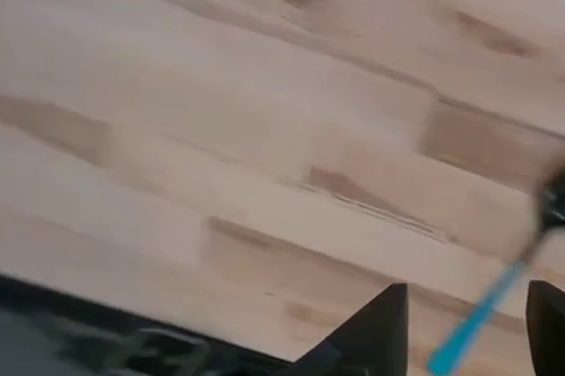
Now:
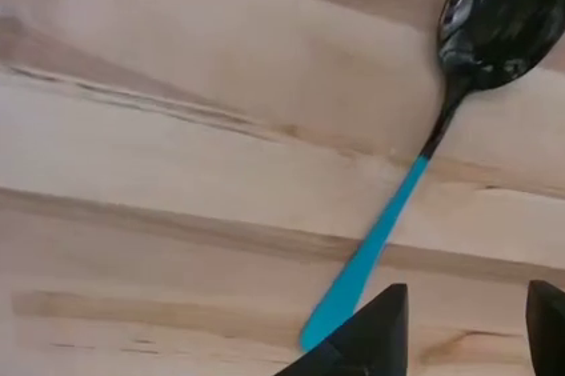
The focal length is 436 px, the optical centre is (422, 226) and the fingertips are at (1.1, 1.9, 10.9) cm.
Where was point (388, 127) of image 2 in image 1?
[505, 243]
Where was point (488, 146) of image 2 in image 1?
[562, 260]
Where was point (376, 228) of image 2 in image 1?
[487, 299]
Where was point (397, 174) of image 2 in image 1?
[505, 269]
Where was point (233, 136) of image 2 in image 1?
[423, 237]
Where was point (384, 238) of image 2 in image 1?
[491, 306]
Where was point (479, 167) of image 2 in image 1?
[555, 272]
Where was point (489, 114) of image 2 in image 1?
out of view
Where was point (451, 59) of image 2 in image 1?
[545, 210]
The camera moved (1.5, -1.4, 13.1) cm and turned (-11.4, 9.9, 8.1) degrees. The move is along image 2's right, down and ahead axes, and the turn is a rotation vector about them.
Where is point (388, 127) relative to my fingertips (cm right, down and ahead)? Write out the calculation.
Match in image 1: (505, 243)
Lens distortion: small
Without the rotation = (505, 243) rotated by (11.4, -9.9, -8.1) degrees = (425, 150)
Parallax in x = 425 - 388 = 37 px
Pixels from centre = 425 - 422 = 3 px
Depth = (focal length · move right - pixels from centre · move ahead) / parallax = (436 · 1.5 - 3 · 13.1) / 37 = (654 - 39.3) / 37 = 614.7 / 37 = 16.6 cm
Right of the camera = (x - centre x) · depth / focal length = (388 - 422) · 16.6 / 436 = -1.3 cm
Down from the camera = (y - centre y) · depth / focal length = (127 - 226) · 16.6 / 436 = -3.8 cm
Offset = (right, down, depth) - fingertips = (-1.3, -3.8, 16.6) - (1.1, 1.9, 10.9) = (-2.4, -5.7, 5.7) cm
If I closed now, would that point be between the fingertips? no
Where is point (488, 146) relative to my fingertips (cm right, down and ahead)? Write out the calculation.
Match in image 1: (562, 260)
Lens distortion: small, but there's too little parallax to triangulate reliably
Estimated depth ≈ 18.0 cm
Right of the camera = (x - centre x) · depth / focal length = (488 - 422) · 18.0 / 436 = 2.7 cm
Down from the camera = (y - centre y) · depth / focal length = (146 - 226) · 18.0 / 436 = -3.3 cm
Offset = (right, down, depth) - fingertips = (2.7, -3.3, 18.0) - (1.1, 1.9, 10.9) = (1.6, -5.2, 7.1) cm
If I closed now, would that point be between the fingertips? no
